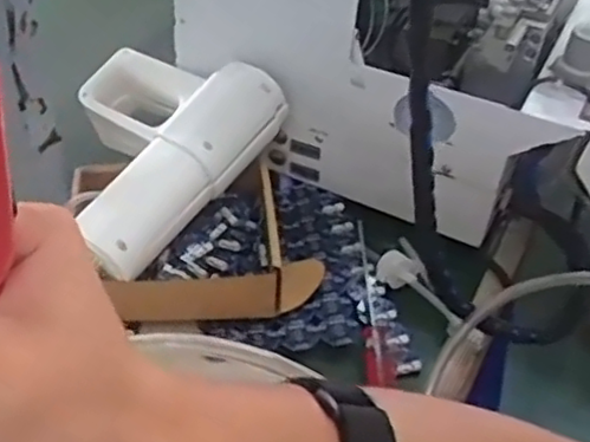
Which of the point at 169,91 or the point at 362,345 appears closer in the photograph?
the point at 362,345

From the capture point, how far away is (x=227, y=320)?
582 mm

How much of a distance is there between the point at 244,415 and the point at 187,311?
0.311 metres

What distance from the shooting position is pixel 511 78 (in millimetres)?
605

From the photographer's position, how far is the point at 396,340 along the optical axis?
589mm

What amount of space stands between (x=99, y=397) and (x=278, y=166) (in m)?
0.498

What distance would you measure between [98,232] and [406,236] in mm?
261

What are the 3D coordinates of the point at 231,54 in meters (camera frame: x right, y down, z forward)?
(-0.056, -0.145, 0.641)

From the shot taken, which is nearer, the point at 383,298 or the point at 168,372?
the point at 168,372

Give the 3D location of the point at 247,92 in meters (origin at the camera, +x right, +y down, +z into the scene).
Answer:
(-0.039, -0.104, 0.603)

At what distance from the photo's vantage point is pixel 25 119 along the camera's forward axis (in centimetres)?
50.5

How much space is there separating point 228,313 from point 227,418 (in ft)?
1.046

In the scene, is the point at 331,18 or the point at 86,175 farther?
the point at 86,175

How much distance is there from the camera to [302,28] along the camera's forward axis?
597 mm

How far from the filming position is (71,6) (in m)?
1.102

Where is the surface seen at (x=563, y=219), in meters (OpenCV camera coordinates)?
(0.209, -0.004, 0.643)

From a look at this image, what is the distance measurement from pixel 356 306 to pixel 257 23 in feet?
0.798

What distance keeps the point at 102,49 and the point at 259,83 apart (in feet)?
1.999

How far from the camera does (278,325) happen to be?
0.590 m

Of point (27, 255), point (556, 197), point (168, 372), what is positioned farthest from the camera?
point (556, 197)

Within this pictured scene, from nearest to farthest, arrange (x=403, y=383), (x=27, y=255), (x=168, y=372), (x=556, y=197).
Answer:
1. (x=27, y=255)
2. (x=168, y=372)
3. (x=403, y=383)
4. (x=556, y=197)

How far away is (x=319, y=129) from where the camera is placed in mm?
654

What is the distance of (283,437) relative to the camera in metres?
0.270
